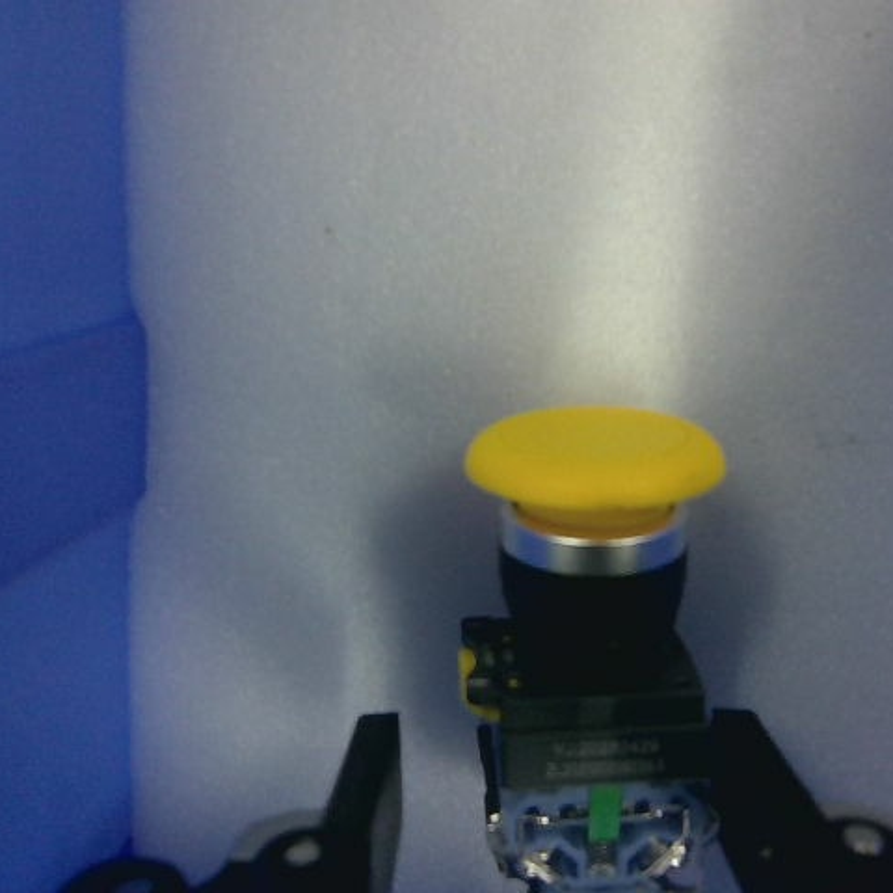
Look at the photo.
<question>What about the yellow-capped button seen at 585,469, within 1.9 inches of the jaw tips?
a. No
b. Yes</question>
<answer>a</answer>
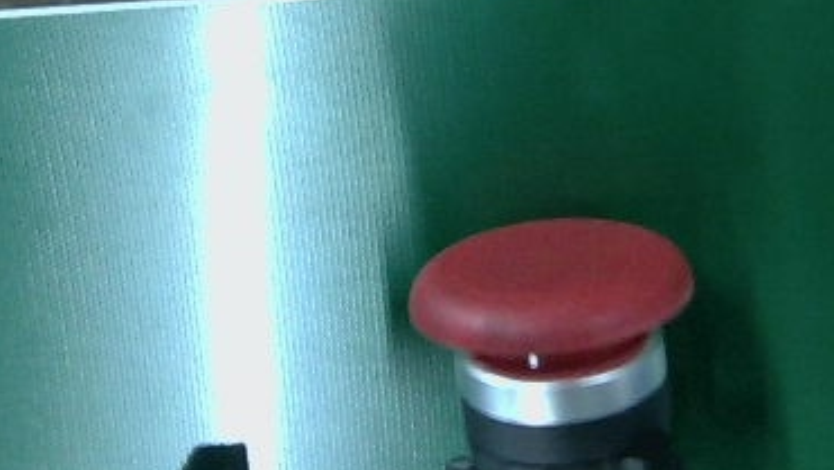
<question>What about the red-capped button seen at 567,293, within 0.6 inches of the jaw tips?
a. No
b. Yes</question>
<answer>a</answer>
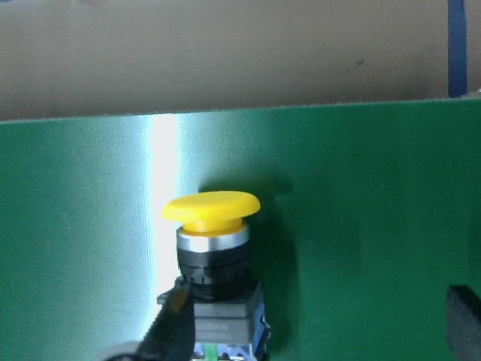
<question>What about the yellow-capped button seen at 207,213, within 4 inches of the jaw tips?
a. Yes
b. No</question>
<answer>a</answer>
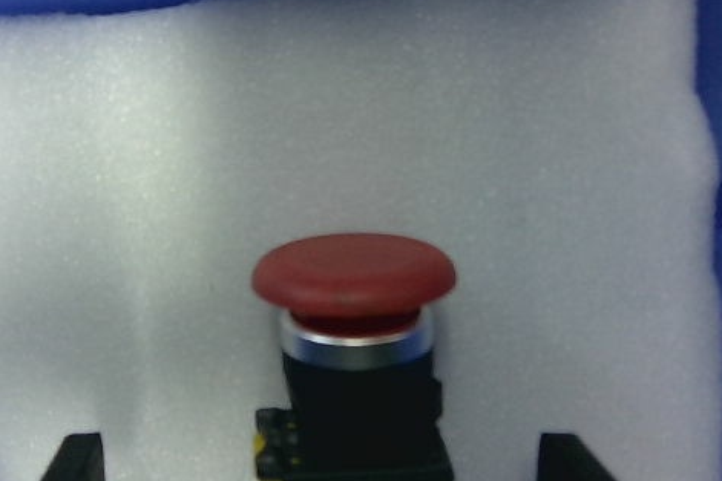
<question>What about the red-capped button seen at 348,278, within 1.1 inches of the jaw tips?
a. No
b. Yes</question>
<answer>a</answer>
